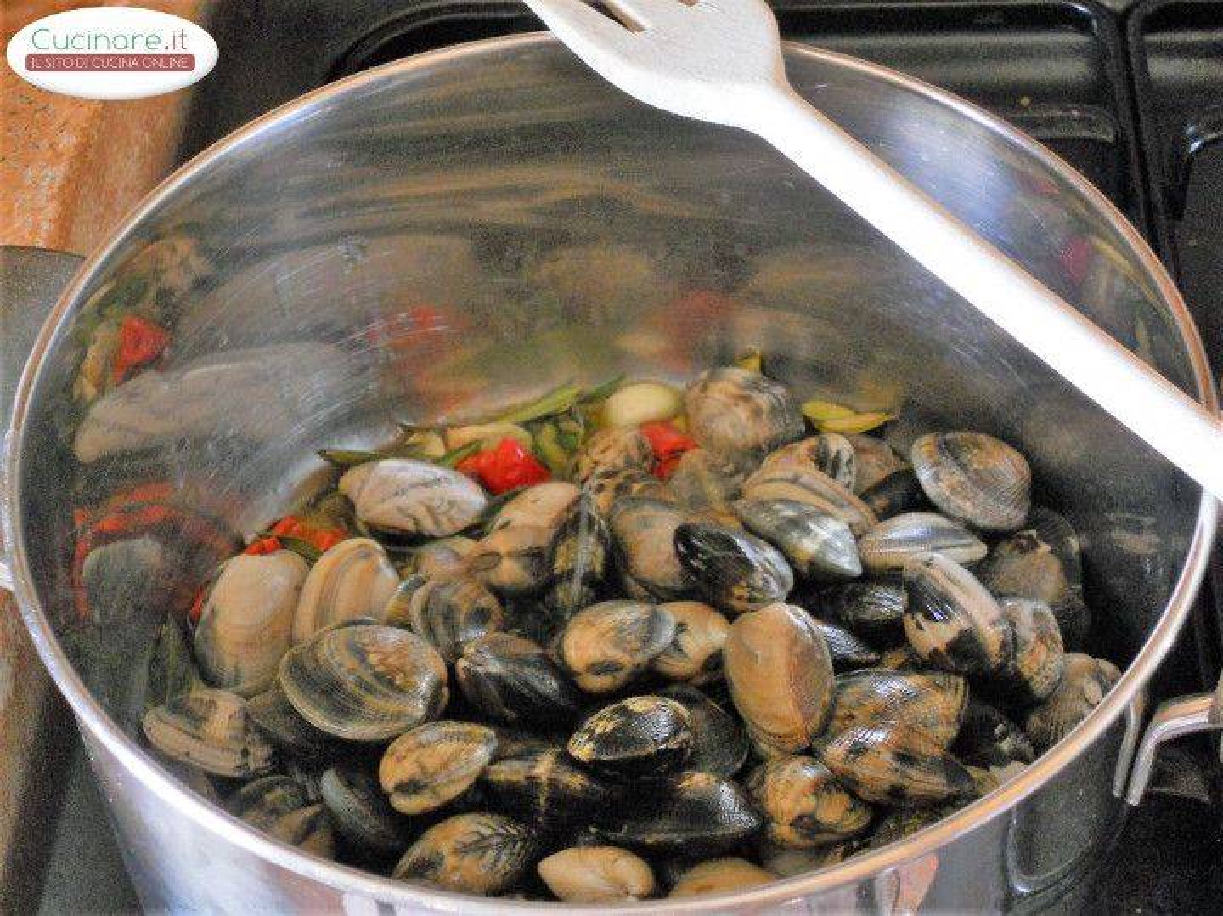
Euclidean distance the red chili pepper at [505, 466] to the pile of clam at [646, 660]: 0.114 m
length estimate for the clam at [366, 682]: 0.035 m
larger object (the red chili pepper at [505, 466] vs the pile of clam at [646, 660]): the pile of clam
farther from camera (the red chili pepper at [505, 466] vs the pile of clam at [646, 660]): the red chili pepper
